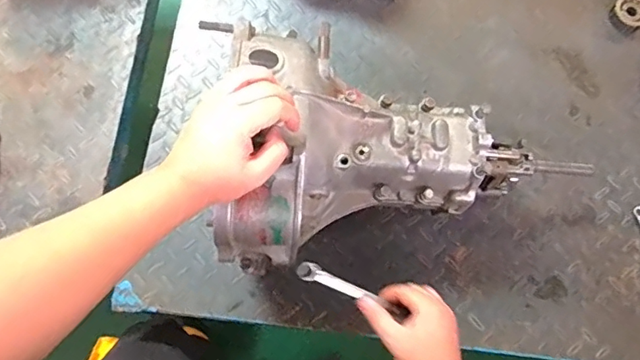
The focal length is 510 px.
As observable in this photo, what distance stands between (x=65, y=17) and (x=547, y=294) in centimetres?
88.1

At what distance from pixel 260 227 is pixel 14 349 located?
22.3 centimetres

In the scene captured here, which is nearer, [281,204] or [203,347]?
[281,204]

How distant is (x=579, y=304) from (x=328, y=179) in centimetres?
42.8

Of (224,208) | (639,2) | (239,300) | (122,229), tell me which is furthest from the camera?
(639,2)

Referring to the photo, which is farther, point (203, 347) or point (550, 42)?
point (203, 347)

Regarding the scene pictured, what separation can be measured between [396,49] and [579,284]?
0.462 m

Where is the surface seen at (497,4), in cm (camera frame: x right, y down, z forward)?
(29.8, -29.5, 84.6)

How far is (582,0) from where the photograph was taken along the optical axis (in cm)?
83.3

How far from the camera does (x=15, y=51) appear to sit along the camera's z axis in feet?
2.847

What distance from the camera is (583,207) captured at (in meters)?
0.751

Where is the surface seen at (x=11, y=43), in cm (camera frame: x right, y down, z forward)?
(-50.7, -22.5, 87.5)

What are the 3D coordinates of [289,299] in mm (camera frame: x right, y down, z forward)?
(-44, 169, 719)

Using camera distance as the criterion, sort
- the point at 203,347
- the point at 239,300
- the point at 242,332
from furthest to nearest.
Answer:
the point at 242,332 > the point at 203,347 > the point at 239,300

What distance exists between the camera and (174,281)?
0.734 meters

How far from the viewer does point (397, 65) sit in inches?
32.62

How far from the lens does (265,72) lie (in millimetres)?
484

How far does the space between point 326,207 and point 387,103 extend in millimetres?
151

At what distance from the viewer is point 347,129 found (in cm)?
57.1

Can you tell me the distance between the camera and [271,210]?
0.486 meters

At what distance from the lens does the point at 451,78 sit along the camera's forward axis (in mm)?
813

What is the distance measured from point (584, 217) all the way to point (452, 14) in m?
0.394
